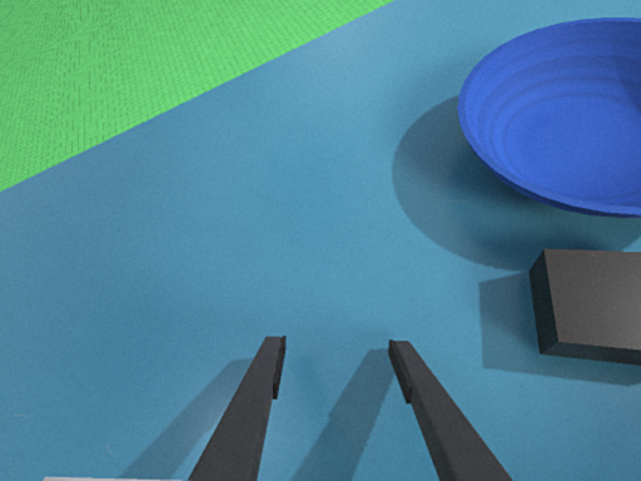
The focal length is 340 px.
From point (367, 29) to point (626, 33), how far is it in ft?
0.511

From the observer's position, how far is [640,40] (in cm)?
15.7

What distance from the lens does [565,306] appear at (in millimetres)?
113

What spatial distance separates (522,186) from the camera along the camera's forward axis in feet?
0.419

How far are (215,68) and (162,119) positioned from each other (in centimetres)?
151.7

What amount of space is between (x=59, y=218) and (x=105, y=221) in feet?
0.133

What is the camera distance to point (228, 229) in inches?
7.44

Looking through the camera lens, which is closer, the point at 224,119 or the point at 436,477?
the point at 436,477

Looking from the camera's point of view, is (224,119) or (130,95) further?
(130,95)

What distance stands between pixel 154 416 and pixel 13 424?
0.076 meters

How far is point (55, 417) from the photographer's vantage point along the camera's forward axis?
0.157 metres

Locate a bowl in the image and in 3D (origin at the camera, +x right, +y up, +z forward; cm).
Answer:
(562, 115), at (12.1, 6.2, 16.9)

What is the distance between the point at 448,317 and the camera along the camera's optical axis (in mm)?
139

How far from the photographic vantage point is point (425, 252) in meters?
0.155

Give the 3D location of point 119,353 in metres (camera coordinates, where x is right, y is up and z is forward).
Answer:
(-0.098, -0.055, 0.166)

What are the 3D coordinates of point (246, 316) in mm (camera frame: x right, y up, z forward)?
(-35, -36, 160)

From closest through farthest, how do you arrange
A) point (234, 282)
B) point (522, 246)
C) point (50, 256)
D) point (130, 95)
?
point (522, 246)
point (234, 282)
point (50, 256)
point (130, 95)

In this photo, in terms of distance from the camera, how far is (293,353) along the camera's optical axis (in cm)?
14.6

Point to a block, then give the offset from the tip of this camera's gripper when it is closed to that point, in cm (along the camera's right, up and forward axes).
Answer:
(587, 305), offset (8.1, 2.0, -2.1)
